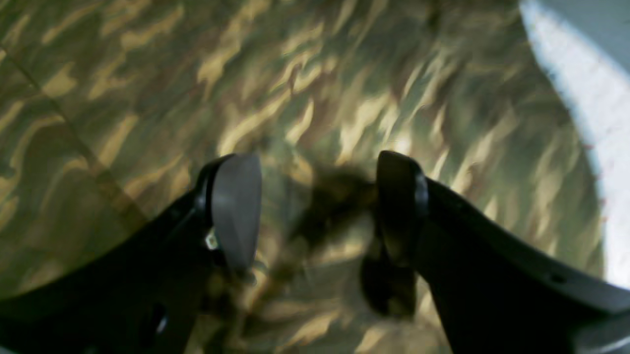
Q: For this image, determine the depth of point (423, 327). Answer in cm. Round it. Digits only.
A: 17
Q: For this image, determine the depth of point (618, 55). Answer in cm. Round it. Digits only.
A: 32
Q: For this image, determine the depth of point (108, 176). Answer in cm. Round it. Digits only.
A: 17
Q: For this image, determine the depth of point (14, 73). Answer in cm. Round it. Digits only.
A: 18
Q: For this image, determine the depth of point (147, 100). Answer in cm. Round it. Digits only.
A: 19
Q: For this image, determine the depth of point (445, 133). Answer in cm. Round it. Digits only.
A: 22
